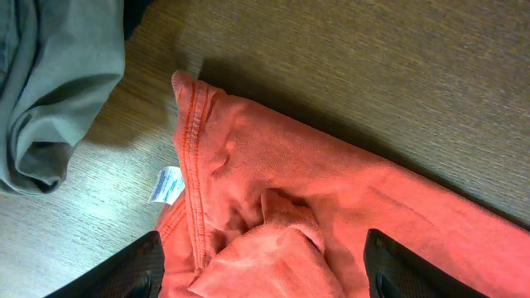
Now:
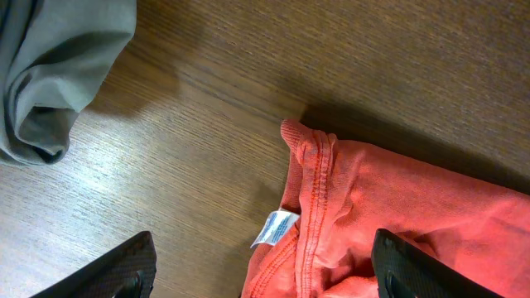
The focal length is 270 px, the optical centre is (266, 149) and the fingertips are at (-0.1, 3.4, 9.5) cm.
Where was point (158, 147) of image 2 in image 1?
[150, 174]
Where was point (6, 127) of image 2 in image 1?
[8, 161]
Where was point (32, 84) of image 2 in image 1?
[32, 123]
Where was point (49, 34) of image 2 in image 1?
[48, 80]
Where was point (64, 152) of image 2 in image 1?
[60, 182]
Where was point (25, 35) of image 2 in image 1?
[27, 82]
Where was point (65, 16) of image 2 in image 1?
[62, 64]
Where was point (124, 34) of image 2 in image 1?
[114, 75]
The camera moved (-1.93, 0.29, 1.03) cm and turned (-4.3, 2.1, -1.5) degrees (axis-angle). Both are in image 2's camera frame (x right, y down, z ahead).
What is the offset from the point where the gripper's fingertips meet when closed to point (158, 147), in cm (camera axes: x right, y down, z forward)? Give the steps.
Match in image 1: (150, 174)
Lens distortion: small
Corrected for the turn = (150, 174) rotated by (4.3, -2.1, 1.5) degrees = (138, 151)
Parallax in x = 138 - 158 = -20 px
Pixels from centre = 138 - 266 = -128 px
Depth = (focal length * move right - pixels from centre * move ahead) / parallax = (270 * (-1.93) - (-128) * 1.03) / (-20) = (-521.1 - (-131.84)) / (-20) = -389.26 / (-20) = 19.5 cm
Right of the camera = (x - centre x) * depth / focal length = (158 - 266) * 19.5 / 270 = -7.8 cm
Down from the camera = (y - centre y) * depth / focal length = (147 - 149) * 19.5 / 270 = -0.1 cm
From the fingertips = (right, down, depth) - fingertips = (-7.8, -0.1, 19.5) - (-0.1, 3.4, 9.5) = (-7.7, -3.5, 10.0) cm
Between the fingers? no
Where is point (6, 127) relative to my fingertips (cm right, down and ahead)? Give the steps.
Match in image 1: (8, 161)
Lens distortion: small
Corrected for the turn = (8, 161) rotated by (4.3, -2.1, 1.5) degrees = (-12, 134)
Parallax in x = -12 - 6 = -18 px
Pixels from centre = -12 - 266 = -278 px
Depth = (focal length * move right - pixels from centre * move ahead) / parallax = (270 * (-1.93) - (-278) * 1.03) / (-18) = (-521.1 - (-286.34)) / (-18) = -234.76 / (-18) = 13.0 cm
Right of the camera ~ -12.7 cm
Down from the camera ~ -1.1 cm
From the fingertips = (right, down, depth) - fingertips = (-12.7, -1.1, 13.0) - (-0.1, 3.4, 9.5) = (-12.6, -4.5, 3.5) cm
Between the fingers? no
